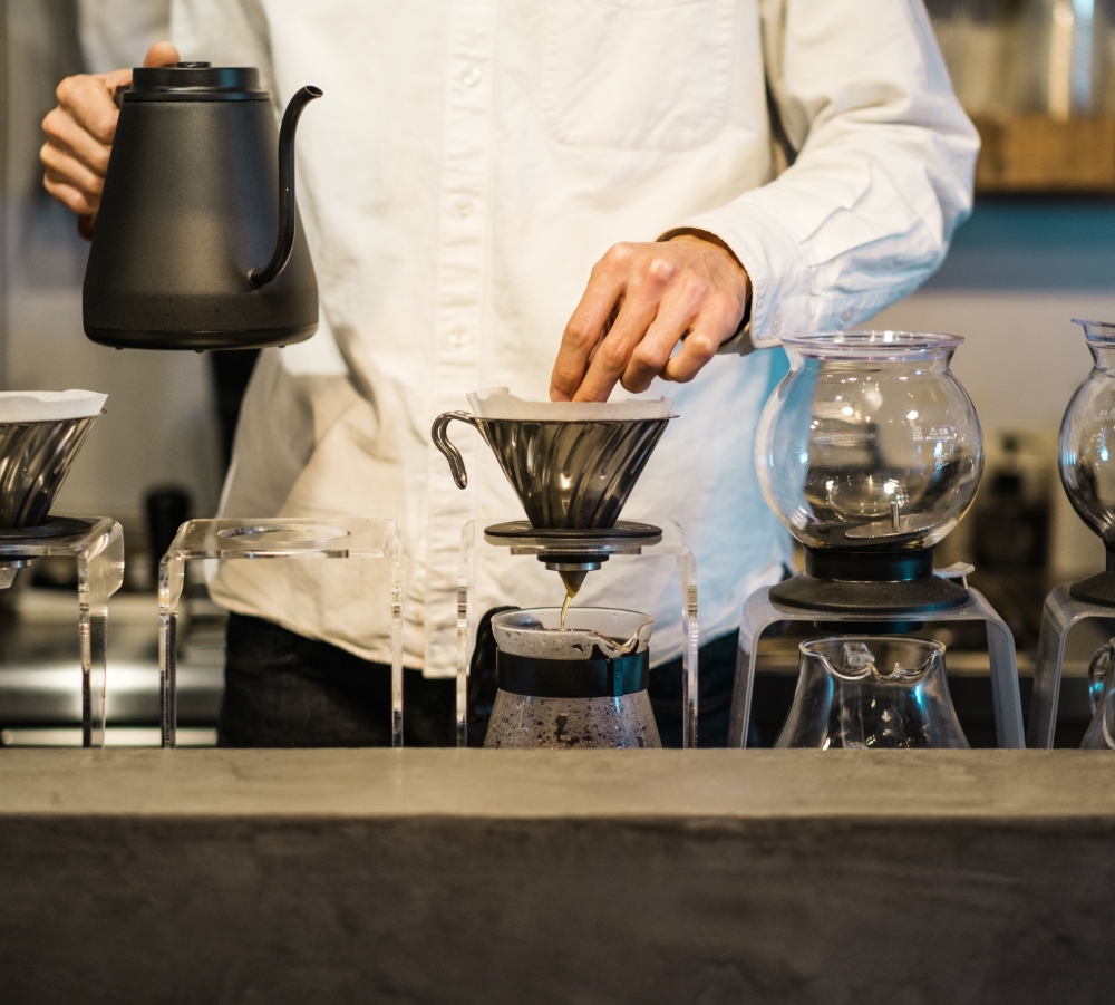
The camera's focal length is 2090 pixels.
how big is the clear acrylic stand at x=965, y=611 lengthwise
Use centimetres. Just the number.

16.1

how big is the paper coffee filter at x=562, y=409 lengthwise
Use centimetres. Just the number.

11.3

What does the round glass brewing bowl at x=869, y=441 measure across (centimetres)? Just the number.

12.9

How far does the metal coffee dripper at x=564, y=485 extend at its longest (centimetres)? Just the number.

14.1

